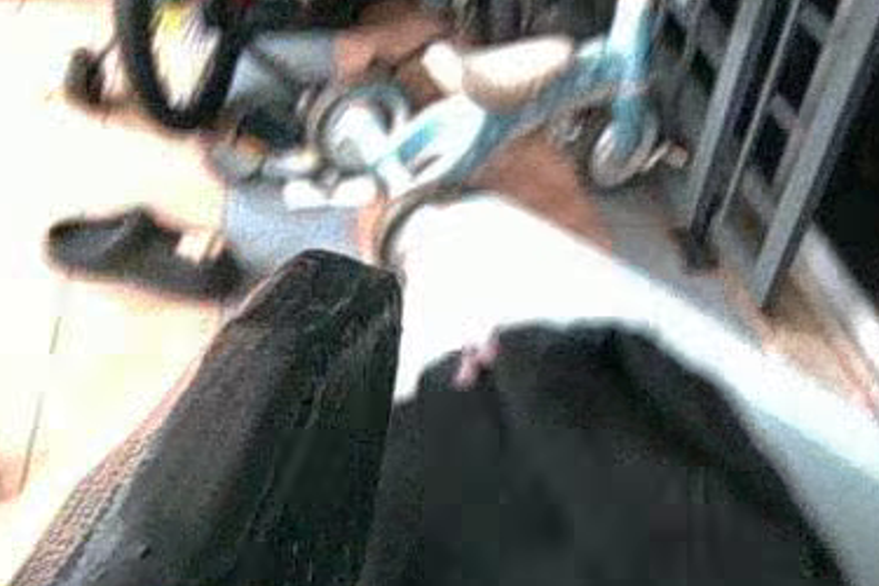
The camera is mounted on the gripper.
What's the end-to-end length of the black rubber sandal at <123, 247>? roughly 230 mm
